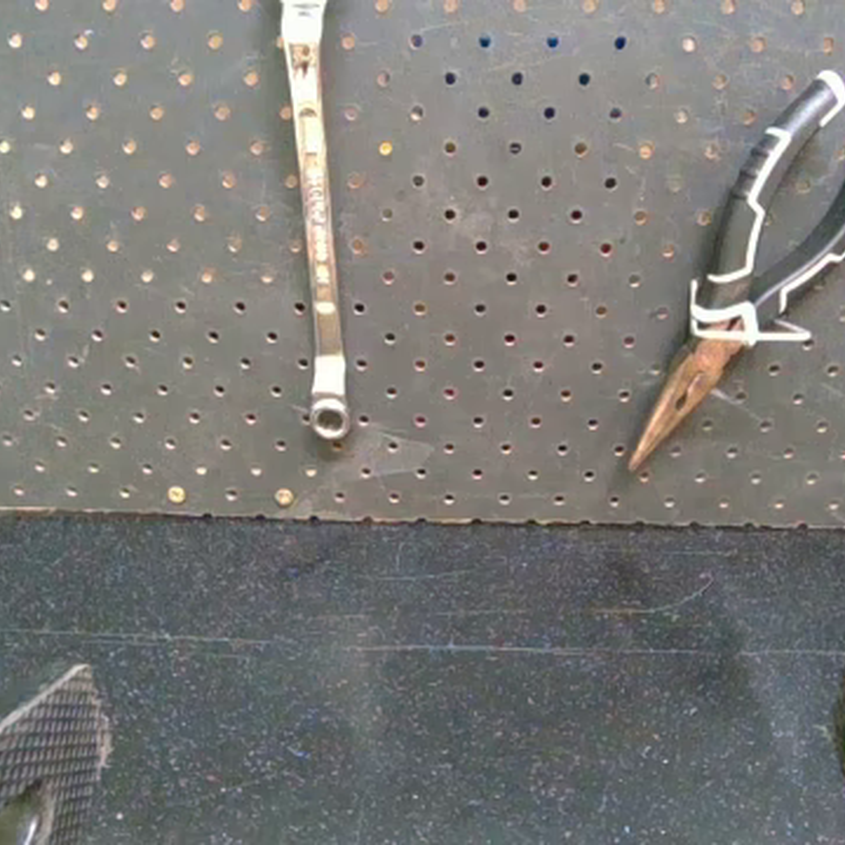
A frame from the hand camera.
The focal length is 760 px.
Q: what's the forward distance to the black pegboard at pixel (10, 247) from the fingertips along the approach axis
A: 24.5 centimetres
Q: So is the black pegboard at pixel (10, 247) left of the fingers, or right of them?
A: Left
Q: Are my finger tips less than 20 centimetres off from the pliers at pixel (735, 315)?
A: No
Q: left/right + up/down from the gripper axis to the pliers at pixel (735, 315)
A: Right 10.0 centimetres and down 2.3 centimetres
